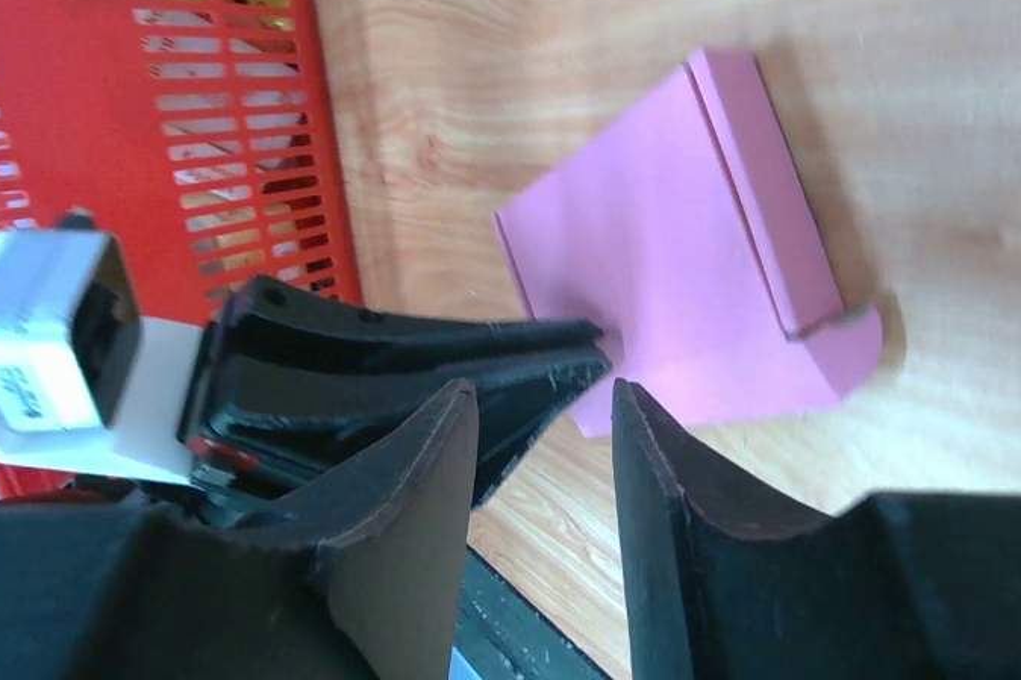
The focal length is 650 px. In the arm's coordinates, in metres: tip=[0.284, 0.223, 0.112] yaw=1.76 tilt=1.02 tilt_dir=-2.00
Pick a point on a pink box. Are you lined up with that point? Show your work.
Pink box: at (664, 241)
Going straight down, the gripper lands at: (727, 319)
Offset right in the picture ≈ -0.025 m
Offset up in the picture ≈ 0.019 m
Picture right, in the arm's axes = (cos(yaw), sin(yaw)) = (cos(1.76), sin(1.76)) = (-0.188, 0.982)
Picture up, in the arm's axes = (-sin(yaw), cos(yaw)) = (-0.982, -0.188)
Move = offset right · picture right + offset up · picture up = -0.025 · (-0.188, 0.982) + 0.019 · (-0.982, -0.188) = (-0.014, -0.028) m
Goal = tip + move = (0.284, 0.223) + (-0.014, -0.028) = (0.270, 0.195) m
Distance to move = √((-0.014)² + (-0.028)²) = 0.031 m
Lined up (within 0.02 m)? 0.031 ≥ 0.02, so no
